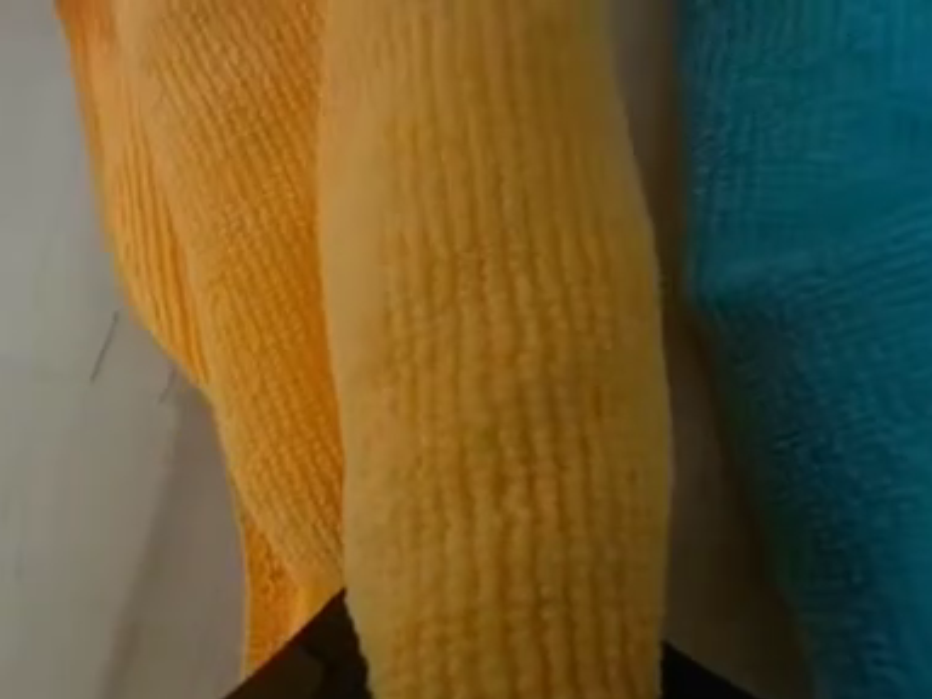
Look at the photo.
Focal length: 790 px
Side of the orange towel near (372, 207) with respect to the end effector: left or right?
left
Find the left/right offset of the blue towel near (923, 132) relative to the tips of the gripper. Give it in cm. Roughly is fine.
right by 6
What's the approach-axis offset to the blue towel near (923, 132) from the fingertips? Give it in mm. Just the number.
10
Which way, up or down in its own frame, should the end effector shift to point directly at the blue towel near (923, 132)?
up
